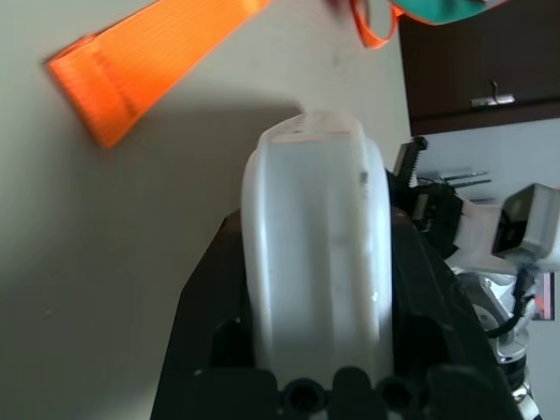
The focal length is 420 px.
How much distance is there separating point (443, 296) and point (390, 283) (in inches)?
0.40

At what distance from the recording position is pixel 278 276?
0.084 meters

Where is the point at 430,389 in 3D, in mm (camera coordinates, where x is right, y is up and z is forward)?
(22, -27, 63)

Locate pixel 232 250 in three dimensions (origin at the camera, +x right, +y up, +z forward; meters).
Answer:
(-0.011, -0.009, 0.099)

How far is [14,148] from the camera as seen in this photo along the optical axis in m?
0.099

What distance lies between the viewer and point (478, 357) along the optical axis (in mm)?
69

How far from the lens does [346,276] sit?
8.2 cm

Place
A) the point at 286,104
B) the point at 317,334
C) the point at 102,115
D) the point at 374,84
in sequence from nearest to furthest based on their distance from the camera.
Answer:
the point at 317,334 → the point at 102,115 → the point at 286,104 → the point at 374,84

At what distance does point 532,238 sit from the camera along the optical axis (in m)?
0.234

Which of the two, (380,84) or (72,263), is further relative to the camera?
(380,84)

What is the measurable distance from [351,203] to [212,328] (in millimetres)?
35

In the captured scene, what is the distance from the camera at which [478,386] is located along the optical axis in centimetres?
6.3

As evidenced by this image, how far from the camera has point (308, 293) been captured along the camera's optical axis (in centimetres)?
8.3

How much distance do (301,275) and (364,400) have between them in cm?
2.8

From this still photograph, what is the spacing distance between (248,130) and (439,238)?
0.159 m

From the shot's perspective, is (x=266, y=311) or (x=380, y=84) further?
(x=380, y=84)

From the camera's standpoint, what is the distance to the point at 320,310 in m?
0.083
